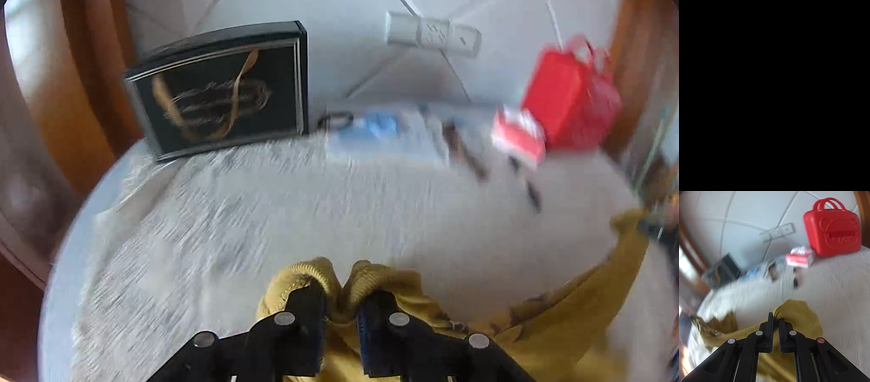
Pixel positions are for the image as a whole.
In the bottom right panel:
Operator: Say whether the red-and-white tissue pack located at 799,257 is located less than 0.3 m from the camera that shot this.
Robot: no
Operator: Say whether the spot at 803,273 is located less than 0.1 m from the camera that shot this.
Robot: no
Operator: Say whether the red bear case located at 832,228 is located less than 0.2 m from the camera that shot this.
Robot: no
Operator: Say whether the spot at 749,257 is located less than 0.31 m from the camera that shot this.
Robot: no
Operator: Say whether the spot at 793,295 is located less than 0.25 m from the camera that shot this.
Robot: no
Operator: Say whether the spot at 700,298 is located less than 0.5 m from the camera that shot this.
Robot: no
